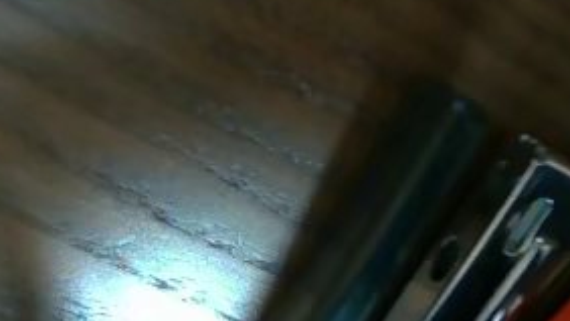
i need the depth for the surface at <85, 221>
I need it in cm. ~9.2 centimetres
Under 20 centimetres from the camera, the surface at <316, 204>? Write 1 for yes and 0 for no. 1
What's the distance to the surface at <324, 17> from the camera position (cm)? ~8.4 centimetres
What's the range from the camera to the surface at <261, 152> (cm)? ~8.9 centimetres
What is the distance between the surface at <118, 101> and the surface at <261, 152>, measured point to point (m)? ~0.020 metres
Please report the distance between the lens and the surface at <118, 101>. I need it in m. ~0.087 metres
